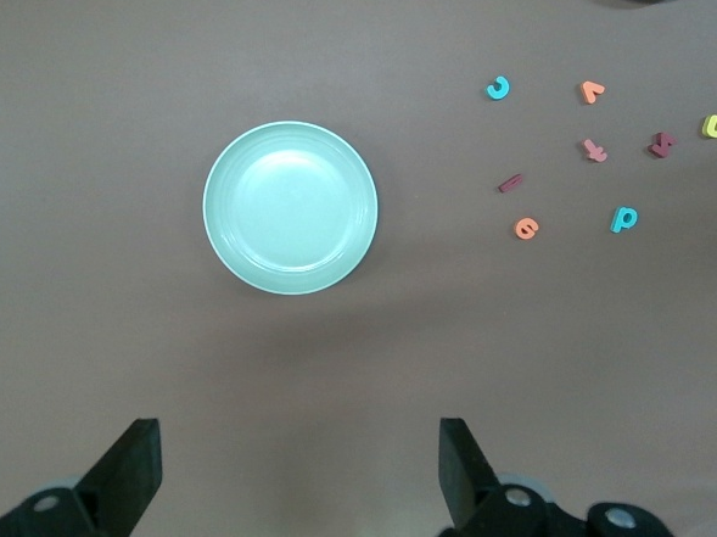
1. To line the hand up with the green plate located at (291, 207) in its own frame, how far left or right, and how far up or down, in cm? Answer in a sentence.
The gripper should go 3.7 cm to the left and 7.7 cm up.
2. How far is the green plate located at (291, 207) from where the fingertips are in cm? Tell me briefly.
That's about 40.6 cm.
